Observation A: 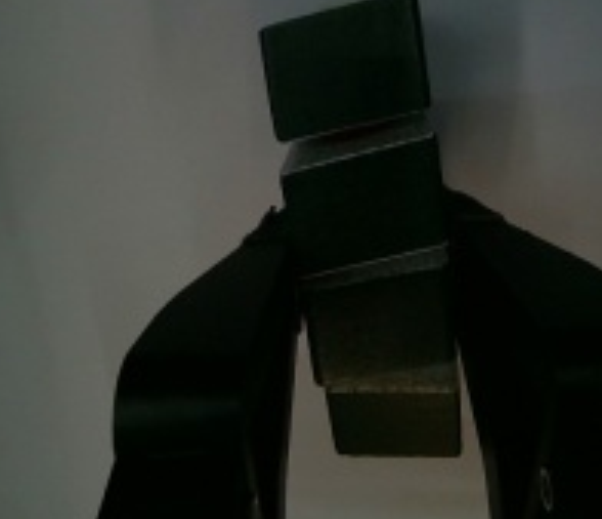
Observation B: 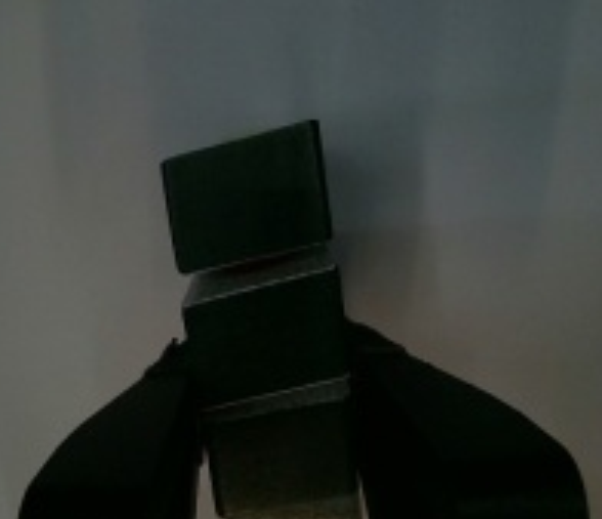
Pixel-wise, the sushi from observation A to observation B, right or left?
Left
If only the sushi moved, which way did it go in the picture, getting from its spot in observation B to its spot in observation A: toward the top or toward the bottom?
Toward the top
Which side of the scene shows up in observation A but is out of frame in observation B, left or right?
Left
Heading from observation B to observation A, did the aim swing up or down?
Down
